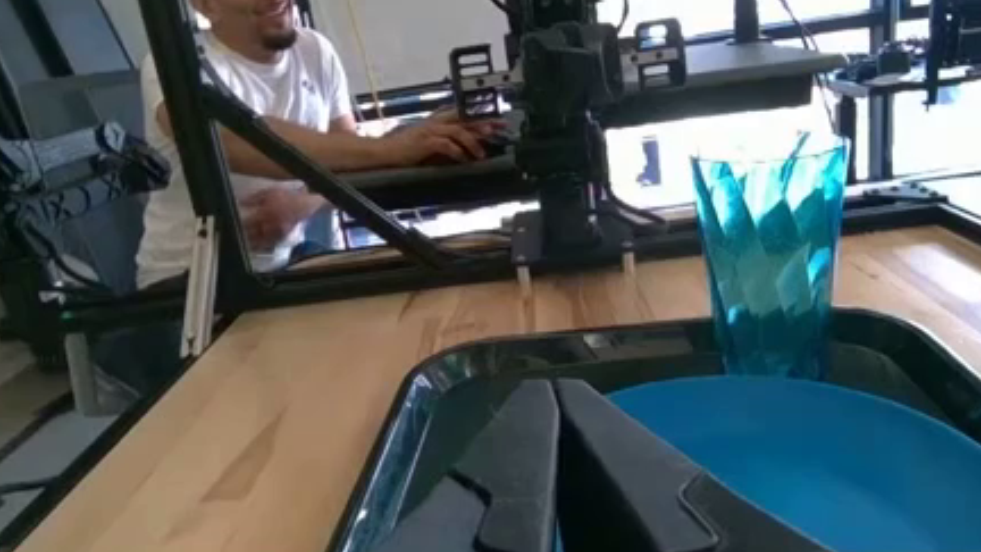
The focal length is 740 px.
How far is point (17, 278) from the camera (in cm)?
81.7
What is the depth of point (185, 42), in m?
0.696
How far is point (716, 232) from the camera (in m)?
0.463
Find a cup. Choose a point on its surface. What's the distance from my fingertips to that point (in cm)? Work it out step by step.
Where the fingertips would meet: pixel (560, 409), depth ≈ 10.9 cm
Cup: pixel (770, 201), depth ≈ 44.1 cm
Forward = object depth − fingertip depth = 44.1 − 10.9 = 33.2 cm
Right of the fingertips ≈ 15.9 cm
Down from the fingertips ≈ -6.8 cm
Total distance = √(forward² + right² + down²) = √(33.2² + 15.9² + (-6.8)²) = 37.4 cm
